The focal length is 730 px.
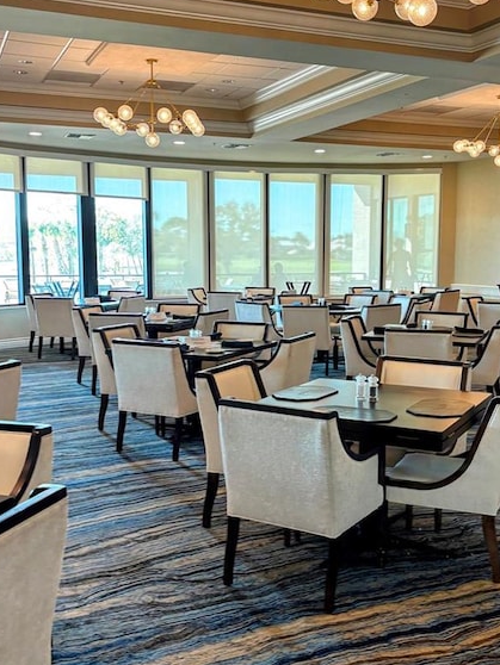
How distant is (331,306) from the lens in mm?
10176

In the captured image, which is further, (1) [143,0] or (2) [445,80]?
(2) [445,80]

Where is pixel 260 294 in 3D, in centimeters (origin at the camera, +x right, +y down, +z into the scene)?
(18, -62, 1216)

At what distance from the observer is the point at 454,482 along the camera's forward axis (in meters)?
3.33

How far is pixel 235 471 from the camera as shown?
3.26 metres

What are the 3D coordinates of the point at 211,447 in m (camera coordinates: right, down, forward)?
(-0.21, 0.63, 4.01)

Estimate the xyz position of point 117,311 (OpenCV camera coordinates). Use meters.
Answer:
(-1.80, -0.28, 10.11)

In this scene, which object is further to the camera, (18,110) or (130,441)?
(18,110)

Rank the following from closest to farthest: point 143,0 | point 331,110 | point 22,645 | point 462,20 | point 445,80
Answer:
point 22,645, point 143,0, point 462,20, point 445,80, point 331,110

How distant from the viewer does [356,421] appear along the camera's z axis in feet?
10.8

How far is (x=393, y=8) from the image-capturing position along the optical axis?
5.86m

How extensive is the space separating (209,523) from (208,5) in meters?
3.62

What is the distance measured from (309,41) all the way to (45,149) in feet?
24.7

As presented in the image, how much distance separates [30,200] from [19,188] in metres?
0.28

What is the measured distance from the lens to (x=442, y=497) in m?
3.36

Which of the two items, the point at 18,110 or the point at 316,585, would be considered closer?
the point at 316,585

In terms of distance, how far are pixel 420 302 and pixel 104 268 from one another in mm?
5988

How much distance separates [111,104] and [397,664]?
8895 mm

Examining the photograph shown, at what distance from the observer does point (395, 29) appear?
5916 mm

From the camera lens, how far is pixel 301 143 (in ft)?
37.3

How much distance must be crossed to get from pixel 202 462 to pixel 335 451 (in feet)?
8.66

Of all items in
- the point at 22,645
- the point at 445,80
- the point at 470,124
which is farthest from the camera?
the point at 470,124

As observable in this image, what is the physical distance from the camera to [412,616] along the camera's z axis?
123 inches
